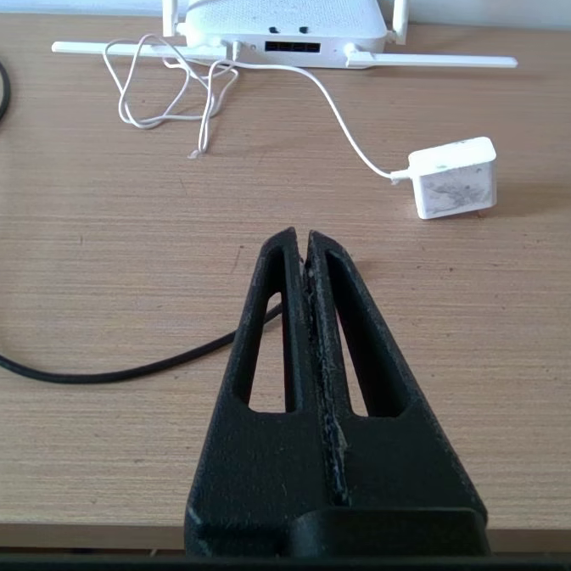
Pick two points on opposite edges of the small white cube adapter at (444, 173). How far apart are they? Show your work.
Actual size ≈ 5.4 cm
Edge pixels: (438, 146), (453, 214)
Size in the image = √((453 - 438)² + (214 - 146)²) = 70 px
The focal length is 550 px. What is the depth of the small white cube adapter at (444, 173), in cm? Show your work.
Depth = focal length × actual size / size in the image = 550 × 5.4 / 70 = 42.4 cm
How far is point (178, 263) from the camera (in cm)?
40.4
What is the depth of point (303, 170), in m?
0.478
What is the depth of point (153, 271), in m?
0.398
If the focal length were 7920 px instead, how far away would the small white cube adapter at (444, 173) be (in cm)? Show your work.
Depth = focal length × actual size / size in the image = 7920 × 5.4 / 70 = 611.0 cm
